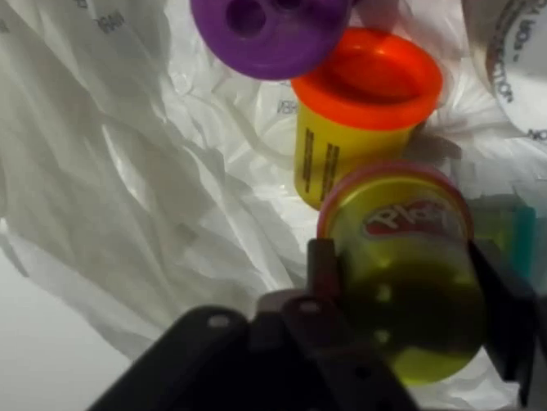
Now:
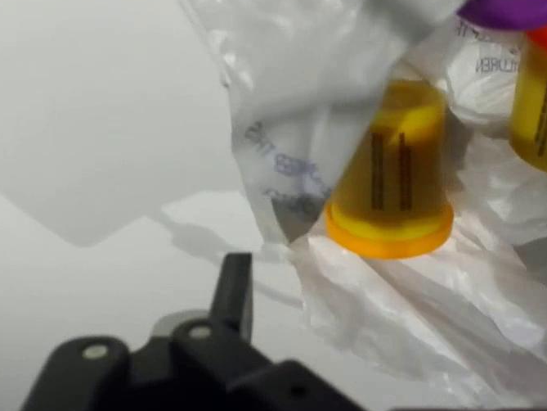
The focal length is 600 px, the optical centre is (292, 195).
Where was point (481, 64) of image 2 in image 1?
[282, 106]
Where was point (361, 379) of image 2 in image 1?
hidden
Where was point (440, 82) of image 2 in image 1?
[243, 112]
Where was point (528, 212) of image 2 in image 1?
hidden
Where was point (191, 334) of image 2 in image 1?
on the gripper
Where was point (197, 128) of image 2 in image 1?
hidden
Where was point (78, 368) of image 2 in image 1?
on the gripper
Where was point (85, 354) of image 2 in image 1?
on the gripper
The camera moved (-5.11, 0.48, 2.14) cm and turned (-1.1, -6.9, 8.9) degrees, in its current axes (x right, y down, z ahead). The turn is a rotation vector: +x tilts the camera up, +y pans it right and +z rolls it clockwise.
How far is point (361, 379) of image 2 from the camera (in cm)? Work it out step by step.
Match in image 1: hidden, so can't triangulate
Depth ~ 37.0 cm
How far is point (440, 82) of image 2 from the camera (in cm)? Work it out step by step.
Match in image 1: (243, 112)
Lens distortion: small
Corrected for the turn = (243, 112) rotated by (1.1, 6.9, -8.9) degrees = (302, 104)
Parallax in x = 302 - 440 = -138 px
Pixels from centre = 302 - 292 = 10 px
Depth = (focal length * move right - pixels from centre * move ahead) / parallax = (600 * (-5.11) - 10 * 2.14) / (-138) = (-3066 - 21.4) / (-138) = -3087.4 / (-138) = 22.4 cm
